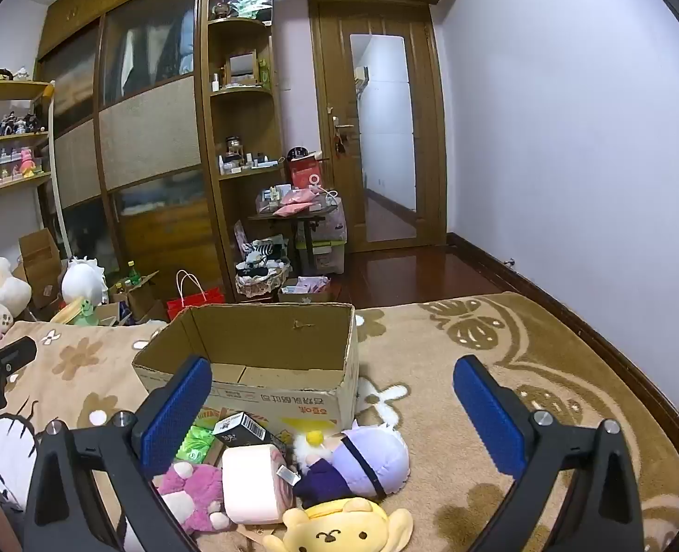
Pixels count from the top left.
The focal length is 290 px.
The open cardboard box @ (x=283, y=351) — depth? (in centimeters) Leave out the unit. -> 38.4
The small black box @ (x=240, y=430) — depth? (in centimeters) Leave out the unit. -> 23.1
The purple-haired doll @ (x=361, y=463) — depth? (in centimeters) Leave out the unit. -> 19.8
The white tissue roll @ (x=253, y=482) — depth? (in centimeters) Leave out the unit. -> 18.7
